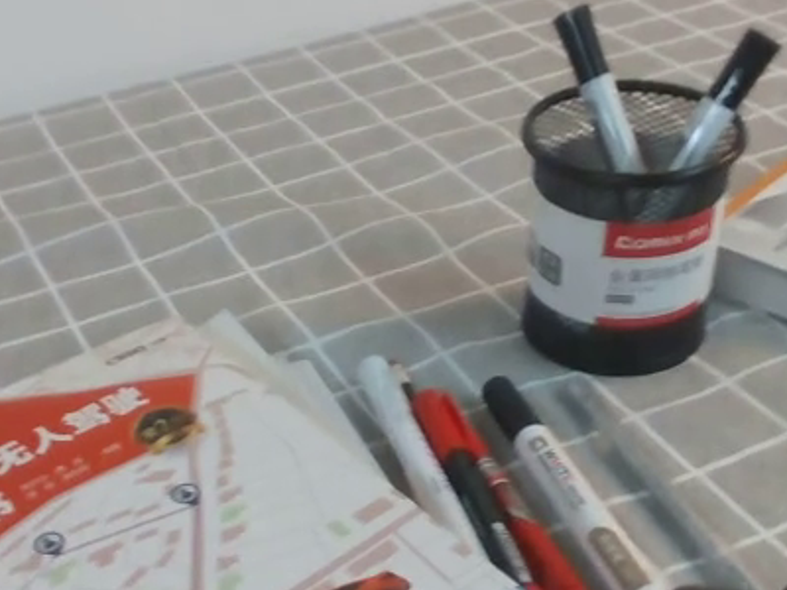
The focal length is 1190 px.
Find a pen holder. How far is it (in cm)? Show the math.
Position in the image: (624, 242)
Opposite edges: (633, 81), (633, 374)
Size in pixels = 374 - 81 = 293 px
True size ≈ 12.2 cm
Depth = focal length * true size / size in pixels = 1190 * 12.2 / 293 = 49.5 cm
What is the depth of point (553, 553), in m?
0.422
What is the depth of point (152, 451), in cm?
45.1
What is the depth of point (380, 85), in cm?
73.5
